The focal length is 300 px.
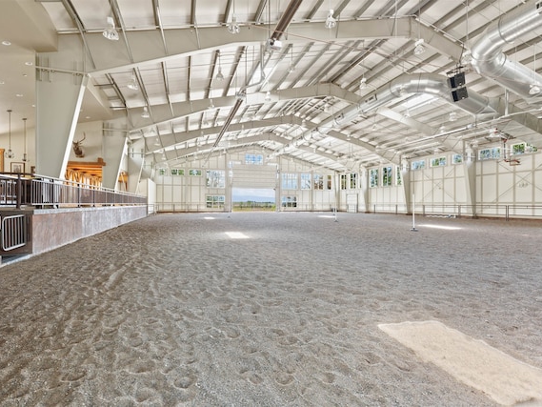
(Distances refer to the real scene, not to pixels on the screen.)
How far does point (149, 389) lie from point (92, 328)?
148cm

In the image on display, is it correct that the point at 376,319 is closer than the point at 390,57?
Yes

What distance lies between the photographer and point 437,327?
3196 mm

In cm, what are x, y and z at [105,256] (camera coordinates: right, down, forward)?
(-409, 132, 733)

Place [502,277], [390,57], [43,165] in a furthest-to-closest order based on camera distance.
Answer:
[390,57] → [43,165] → [502,277]

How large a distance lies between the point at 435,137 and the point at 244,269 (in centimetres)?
2517

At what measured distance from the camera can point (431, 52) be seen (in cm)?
1505

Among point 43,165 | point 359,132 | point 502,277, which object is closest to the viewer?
point 502,277

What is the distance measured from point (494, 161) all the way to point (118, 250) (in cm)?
2876

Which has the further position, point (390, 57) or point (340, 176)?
point (340, 176)

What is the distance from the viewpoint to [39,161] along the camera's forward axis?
10260 mm

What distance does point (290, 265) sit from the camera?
6340mm

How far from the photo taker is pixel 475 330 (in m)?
3.13

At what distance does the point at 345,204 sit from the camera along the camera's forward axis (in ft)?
152

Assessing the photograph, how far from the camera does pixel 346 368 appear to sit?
2.38 m

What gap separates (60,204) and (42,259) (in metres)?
3.01

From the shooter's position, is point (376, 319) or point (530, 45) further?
point (530, 45)

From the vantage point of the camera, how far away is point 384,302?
3.98 meters

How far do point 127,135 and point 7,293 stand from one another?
1597 centimetres

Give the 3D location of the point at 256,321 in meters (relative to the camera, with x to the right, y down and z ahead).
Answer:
(-0.16, 1.33, 3.34)

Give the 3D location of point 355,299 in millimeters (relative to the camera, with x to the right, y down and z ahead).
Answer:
(1166, 1324, 4092)

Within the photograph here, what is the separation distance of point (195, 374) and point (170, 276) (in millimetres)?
3287

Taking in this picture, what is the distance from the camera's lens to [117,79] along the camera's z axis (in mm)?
14449
